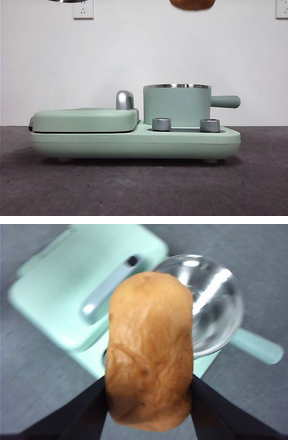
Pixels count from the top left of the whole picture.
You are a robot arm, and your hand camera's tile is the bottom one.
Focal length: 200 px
How wide is the orange-brown potato near (149, 349) where the fingers would close on it (cm)?
4.5

What length does the orange-brown potato near (149, 349) have (cm)?
8.3

What depth does the camera see the orange-brown potato near (149, 349) at (cm)?
9.5

